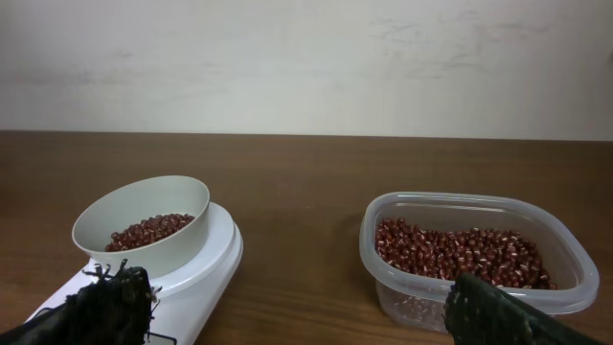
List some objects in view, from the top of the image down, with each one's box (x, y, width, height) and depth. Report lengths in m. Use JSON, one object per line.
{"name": "white bowl", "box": [72, 176, 138, 102], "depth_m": 0.320}
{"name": "clear plastic container", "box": [359, 193, 241, 139], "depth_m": 0.234}
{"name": "white kitchen scale", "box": [29, 203, 214, 142], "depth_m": 0.278}

